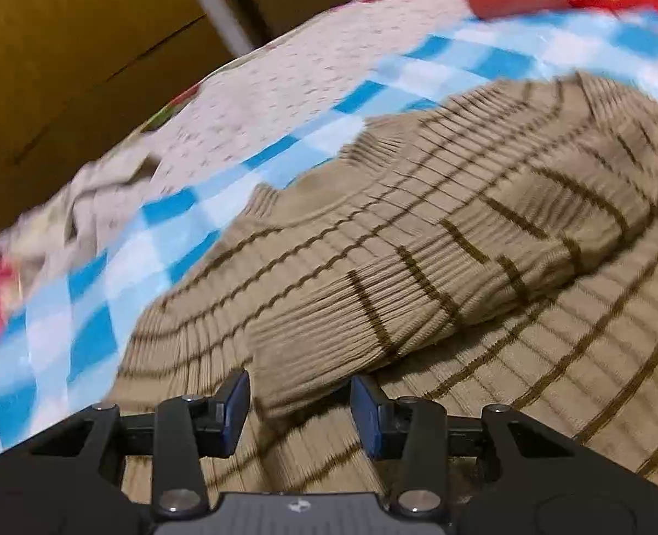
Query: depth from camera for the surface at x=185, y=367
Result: 220 mm
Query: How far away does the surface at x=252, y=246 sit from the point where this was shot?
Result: 273 mm
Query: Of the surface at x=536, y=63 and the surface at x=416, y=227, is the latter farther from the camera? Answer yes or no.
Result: no
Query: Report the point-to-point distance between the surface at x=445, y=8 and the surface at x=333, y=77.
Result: 268 mm
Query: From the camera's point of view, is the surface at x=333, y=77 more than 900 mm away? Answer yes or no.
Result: no
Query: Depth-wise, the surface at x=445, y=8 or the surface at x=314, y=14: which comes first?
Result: the surface at x=445, y=8
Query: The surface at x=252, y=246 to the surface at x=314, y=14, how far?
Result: 2681 mm
